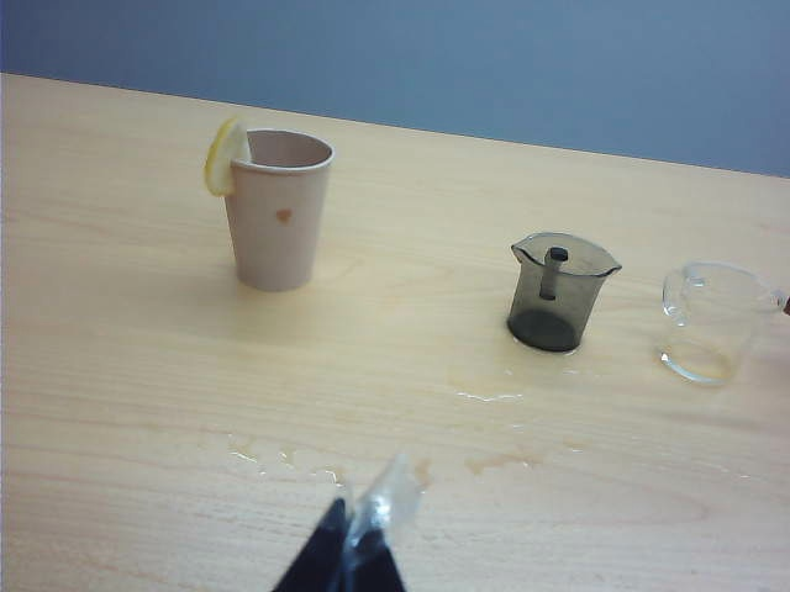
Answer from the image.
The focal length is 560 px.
- If the gripper wants to steer clear of the lemon slice located at (226, 158), which way should it move laterally? Answer in JSON.
- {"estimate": "right"}
- What horizontal direction in the frame should the off-white paper cup located at (278, 210) be shifted so that it lines up with the gripper? Answer in JSON.
- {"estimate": "right"}
- Moving forward 0.1 m, would the gripper's fingertips stop short of the off-white paper cup located at (278, 210)? Answer in JSON.
- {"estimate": true}
